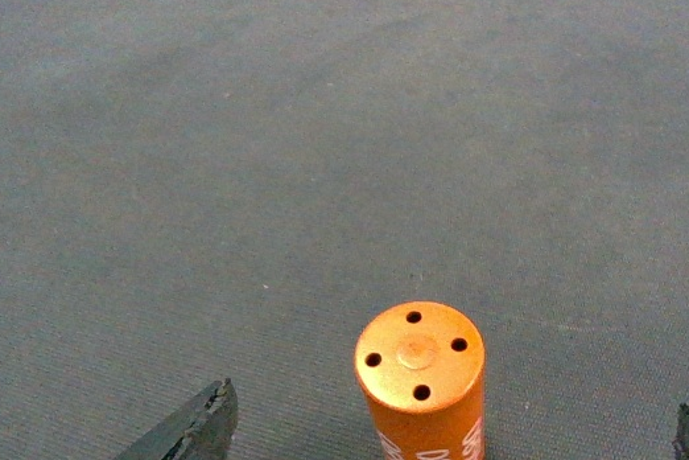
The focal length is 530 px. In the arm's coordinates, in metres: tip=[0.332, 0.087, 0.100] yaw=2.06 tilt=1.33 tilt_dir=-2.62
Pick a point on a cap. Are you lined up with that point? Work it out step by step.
Cap: pixel (423, 398)
Going straight down, the gripper lands: below the image
Error right in the image ~ -0.006 m
Error up in the image ~ 0.040 m
Image right, in the arm's axes = (cos(yaw), sin(yaw)) = (cos(2.06), sin(2.06)) = (-0.470, 0.883)
Image up, in the arm's axes = (-sin(yaw), cos(yaw)) = (-0.883, -0.470)
Move = error right * image right + error up * image up = -0.006 * (-0.470, 0.883) + 0.040 * (-0.883, -0.470) = (-0.033, -0.024) m
Goal = tip + move = (0.332, 0.087) + (-0.033, -0.024) = (0.299, 0.063) m
Length of the move = sqrt((-0.033)**2 + (-0.024)**2) = 0.041 m
Lined up (within 0.02 m)? 0.041 >= 0.02, so no
